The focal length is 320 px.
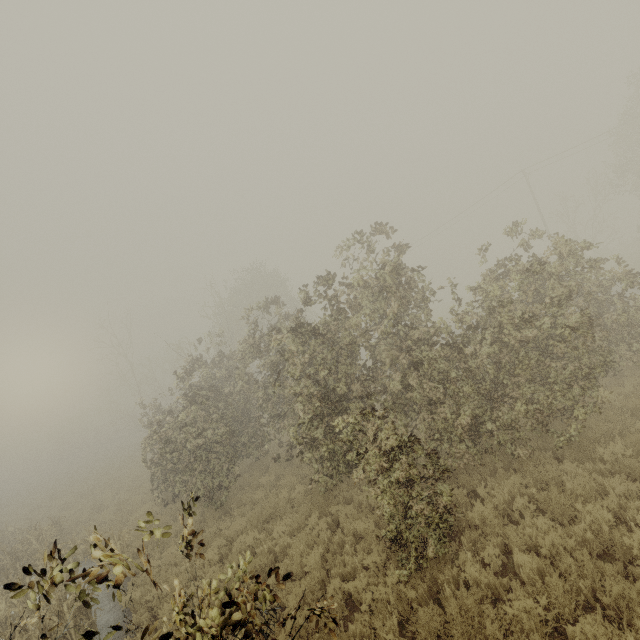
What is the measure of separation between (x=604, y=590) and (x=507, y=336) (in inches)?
198

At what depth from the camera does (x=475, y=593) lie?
16.1 feet

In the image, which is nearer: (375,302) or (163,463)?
(375,302)

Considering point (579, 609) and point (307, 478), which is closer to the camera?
point (579, 609)

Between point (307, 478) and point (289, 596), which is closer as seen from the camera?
point (289, 596)

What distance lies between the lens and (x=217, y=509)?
472 inches

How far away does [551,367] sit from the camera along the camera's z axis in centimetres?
764

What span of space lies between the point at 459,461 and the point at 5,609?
13.7 m

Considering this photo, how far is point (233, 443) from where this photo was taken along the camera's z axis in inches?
620

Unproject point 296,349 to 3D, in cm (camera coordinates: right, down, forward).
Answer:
(-71, 89, 964)

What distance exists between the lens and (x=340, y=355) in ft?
32.6

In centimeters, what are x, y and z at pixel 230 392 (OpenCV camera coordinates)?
(-448, 363, 1603)

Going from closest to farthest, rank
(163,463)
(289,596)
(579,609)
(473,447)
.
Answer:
(579,609), (289,596), (473,447), (163,463)

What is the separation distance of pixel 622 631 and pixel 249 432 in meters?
12.6

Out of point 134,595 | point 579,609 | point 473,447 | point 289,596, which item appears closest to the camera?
point 579,609

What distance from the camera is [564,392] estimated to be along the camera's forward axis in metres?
7.32

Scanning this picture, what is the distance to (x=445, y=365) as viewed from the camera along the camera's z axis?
809 cm

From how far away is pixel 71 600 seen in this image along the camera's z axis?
858 centimetres

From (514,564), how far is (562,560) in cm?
74

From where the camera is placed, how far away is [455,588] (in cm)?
565

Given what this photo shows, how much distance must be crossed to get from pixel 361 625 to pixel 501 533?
124 inches
